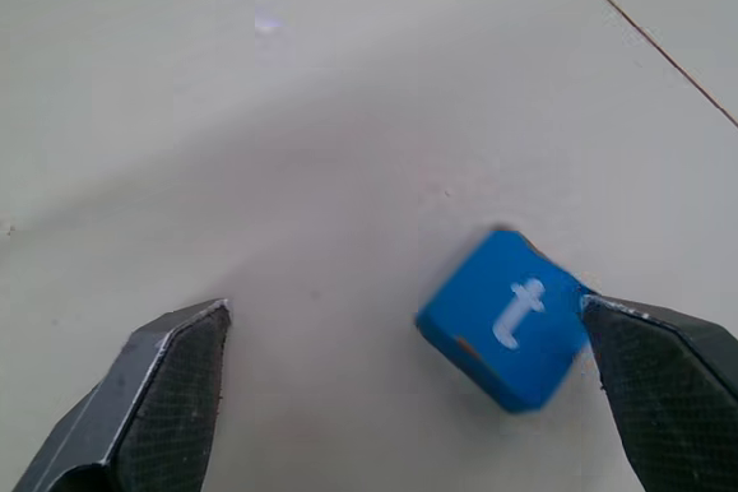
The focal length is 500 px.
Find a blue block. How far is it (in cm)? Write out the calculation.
Location: (502, 320)
Edges: (457, 271), (567, 367)
Size in pixels = √((567 − 457)² + (367 − 271)²) = 146 px
Actual size ≈ 2.9 cm
Distance = focal length × actual size ÷ size in pixels = 500 × 2.9 ÷ 146 = 9.9 cm
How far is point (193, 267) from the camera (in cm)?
10.9
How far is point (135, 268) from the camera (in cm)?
10.7
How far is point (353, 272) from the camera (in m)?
0.114
